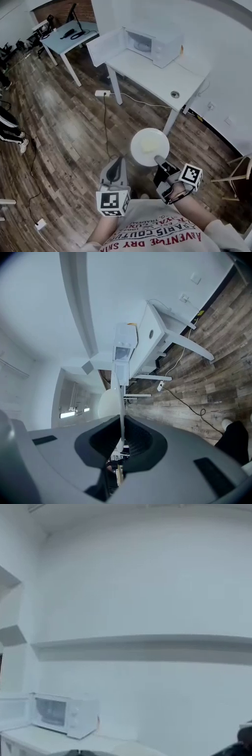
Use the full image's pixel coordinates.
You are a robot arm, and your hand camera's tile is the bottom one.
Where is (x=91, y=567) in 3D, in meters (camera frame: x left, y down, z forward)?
(0.297, -0.609, 1.425)

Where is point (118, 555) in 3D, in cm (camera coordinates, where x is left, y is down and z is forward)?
(4.7, -69.6, 141.8)

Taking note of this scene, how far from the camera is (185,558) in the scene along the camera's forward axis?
50.66 inches

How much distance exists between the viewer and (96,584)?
1.326 meters

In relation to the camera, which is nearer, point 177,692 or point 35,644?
point 177,692

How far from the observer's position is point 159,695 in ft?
3.384

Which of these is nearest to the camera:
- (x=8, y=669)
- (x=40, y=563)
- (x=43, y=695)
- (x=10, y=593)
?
(x=43, y=695)

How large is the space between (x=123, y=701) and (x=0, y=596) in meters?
2.201

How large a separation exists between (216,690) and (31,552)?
7.484 ft

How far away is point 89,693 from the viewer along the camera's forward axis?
1.103 m

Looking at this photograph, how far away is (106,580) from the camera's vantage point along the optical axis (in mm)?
1321

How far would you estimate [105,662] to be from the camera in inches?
47.04

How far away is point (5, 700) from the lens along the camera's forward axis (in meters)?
0.618

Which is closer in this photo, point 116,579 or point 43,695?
point 43,695

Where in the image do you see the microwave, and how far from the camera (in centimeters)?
(54, 713), 80.8 centimeters

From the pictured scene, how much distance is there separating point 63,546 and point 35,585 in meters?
0.595

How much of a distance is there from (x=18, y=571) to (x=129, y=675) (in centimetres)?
152.1

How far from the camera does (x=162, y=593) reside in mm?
1182
